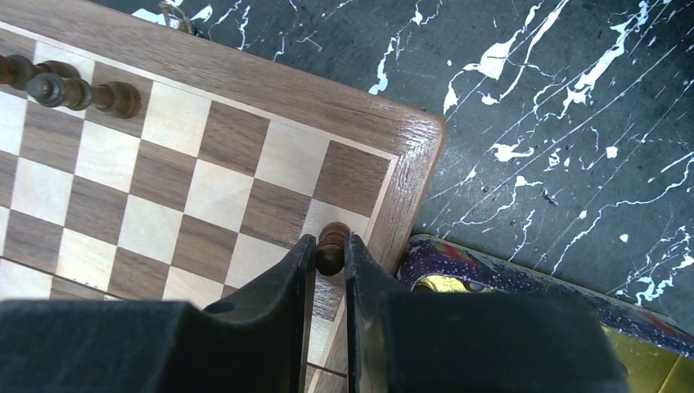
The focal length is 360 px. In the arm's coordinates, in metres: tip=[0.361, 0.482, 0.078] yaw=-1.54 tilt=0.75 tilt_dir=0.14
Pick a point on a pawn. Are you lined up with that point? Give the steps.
Pawn: at (54, 90)
Spot straight below the gripper: (328, 242)
Error right in the picture ≈ -0.100 m
Error up in the picture ≈ 0.061 m
Picture right, in the arm's axes = (cos(yaw), sin(yaw)) = (cos(-1.54), sin(-1.54)) = (0.031, -1.000)
Picture up, in the arm's axes = (-sin(yaw), cos(yaw)) = (1.000, 0.031)
Move = error right * picture right + error up * picture up = -0.100 * (0.031, -1.000) + 0.061 * (1.000, 0.031) = (0.058, 0.102) m
Goal = tip + move = (0.361, 0.482) + (0.058, 0.102) = (0.419, 0.584) m
Length of the move = sqrt(0.058^2 + 0.102^2) = 0.117 m
Lined up (within 0.02 m)? 0.117 >= 0.02, so no
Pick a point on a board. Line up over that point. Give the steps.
Board: at (159, 202)
Spot straight below the gripper: (328, 242)
Error right in the picture ≈ -0.092 m
Error up in the picture ≈ 0.012 m
Picture right, in the arm's axes = (cos(yaw), sin(yaw)) = (cos(-1.54), sin(-1.54)) = (0.031, -1.000)
Picture up, in the arm's axes = (-sin(yaw), cos(yaw)) = (1.000, 0.031)
Move = error right * picture right + error up * picture up = -0.092 * (0.031, -1.000) + 0.012 * (1.000, 0.031) = (0.009, 0.092) m
Goal = tip + move = (0.361, 0.482) + (0.009, 0.092) = (0.370, 0.574) m
Length of the move = sqrt(0.009^2 + 0.092^2) = 0.092 m
Lined up to begin with (within 0.02 m)? 0.092 >= 0.02, so no
